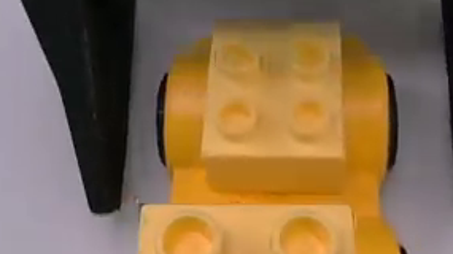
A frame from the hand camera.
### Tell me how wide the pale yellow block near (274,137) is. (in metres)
0.031 metres.

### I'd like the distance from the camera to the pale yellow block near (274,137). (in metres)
0.138 metres.

